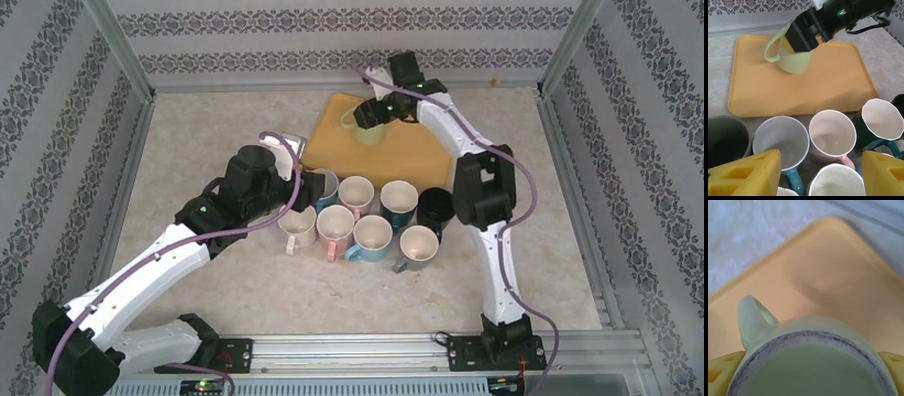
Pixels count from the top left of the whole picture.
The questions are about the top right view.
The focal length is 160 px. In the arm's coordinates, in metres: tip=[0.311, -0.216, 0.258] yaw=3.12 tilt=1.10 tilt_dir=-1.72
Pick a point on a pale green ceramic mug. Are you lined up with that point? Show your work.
Pale green ceramic mug: at (795, 61)
Where the gripper would land if lowered vertically: (792, 190)
Gap right in the image ≈ -0.021 m
Gap up in the image ≈ 0.259 m
Image right, in the arm's axes = (cos(yaw), sin(yaw)) = (cos(3.12), sin(3.12)) = (-1.000, 0.022)
Image up, in the arm's axes = (-sin(yaw), cos(yaw)) = (-0.022, -1.000)
Move = gap right × image right + gap up × image up = -0.021 × (-1.000, 0.022) + 0.259 × (-0.022, -1.000) = (0.015, -0.259) m
New position = tip + move = (0.311, -0.216) + (0.015, -0.259) = (0.326, -0.475) m
Distance to move = √(0.015² + (-0.259)²) = 0.259 m
Lined up (within 0.02 m)? 0.259 ≥ 0.02, so no
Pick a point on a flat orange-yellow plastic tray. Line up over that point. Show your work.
Flat orange-yellow plastic tray: at (832, 85)
Where the gripper would land if lowered vertically: (792, 190)
Gap right in the image ≈ 0.088 m
Gap up in the image ≈ 0.267 m
Image right, in the arm's axes = (cos(yaw), sin(yaw)) = (cos(3.12), sin(3.12)) = (-1.000, 0.022)
Image up, in the arm's axes = (-sin(yaw), cos(yaw)) = (-0.022, -1.000)
Move = gap right × image right + gap up × image up = 0.088 × (-1.000, 0.022) + 0.267 × (-0.022, -1.000) = (-0.094, -0.265) m
New position = tip + move = (0.311, -0.216) + (-0.094, -0.265) = (0.217, -0.481) m
Distance to move = √((-0.094)² + (-0.265)²) = 0.281 m
Lined up to begin with (within 0.02 m)? 0.281 ≥ 0.02, so no
